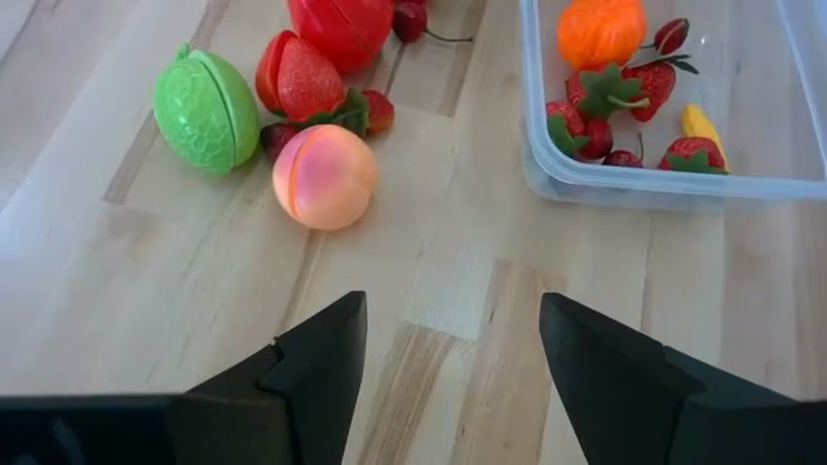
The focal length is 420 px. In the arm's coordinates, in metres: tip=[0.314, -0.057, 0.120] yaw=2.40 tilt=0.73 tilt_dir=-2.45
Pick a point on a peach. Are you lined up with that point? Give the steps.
Peach: at (326, 176)
Where the gripper would land if it went straight down: (410, 355)
Error right in the picture ≈ -0.045 m
Error up in the picture ≈ 0.079 m
Picture right, in the arm's axes = (cos(yaw), sin(yaw)) = (cos(2.40), sin(2.40)) = (-0.737, 0.675)
Picture up, in the arm's axes = (-sin(yaw), cos(yaw)) = (-0.675, -0.737)
Move = error right × picture right + error up × picture up = -0.045 × (-0.737, 0.675) + 0.079 × (-0.675, -0.737) = (-0.020, -0.089) m
Target = tip + move = (0.314, -0.057) + (-0.020, -0.089) = (0.294, -0.146) m
Length of the move = √((-0.020)² + (-0.089)²) = 0.091 m
Lined up (within 0.02 m)? 0.091 ≥ 0.02, so no
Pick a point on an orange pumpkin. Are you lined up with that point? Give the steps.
Orange pumpkin: at (601, 26)
Where the gripper would land if it went straight down: (410, 355)
Error right in the picture ≈ 0.106 m
Error up in the picture ≈ 0.181 m
Picture right, in the arm's axes = (cos(yaw), sin(yaw)) = (cos(2.40), sin(2.40)) = (-0.737, 0.675)
Picture up, in the arm's axes = (-sin(yaw), cos(yaw)) = (-0.675, -0.737)
Move = error right × picture right + error up × picture up = 0.106 × (-0.737, 0.675) + 0.181 × (-0.675, -0.737) = (-0.200, -0.062) m
Target = tip + move = (0.314, -0.057) + (-0.200, -0.062) = (0.114, -0.119) m
Length of the move = √((-0.200)² + (-0.062)²) = 0.209 m
Lined up (within 0.02 m)? 0.209 ≥ 0.02, so no
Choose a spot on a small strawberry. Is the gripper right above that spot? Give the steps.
Small strawberry: at (380, 107)
Where the gripper would land if it went straight down: (410, 355)
Error right in the picture ≈ -0.020 m
Error up in the picture ≈ 0.137 m
Picture right, in the arm's axes = (cos(yaw), sin(yaw)) = (cos(2.40), sin(2.40)) = (-0.737, 0.675)
Picture up, in the arm's axes = (-sin(yaw), cos(yaw)) = (-0.675, -0.737)
Move = error right × picture right + error up × picture up = -0.020 × (-0.737, 0.675) + 0.137 × (-0.675, -0.737) = (-0.078, -0.114) m
Target = tip + move = (0.314, -0.057) + (-0.078, -0.114) = (0.236, -0.171) m
Length of the move = √((-0.078)² + (-0.114)²) = 0.138 m
Lined up (within 0.02 m)? 0.138 ≥ 0.02, so no
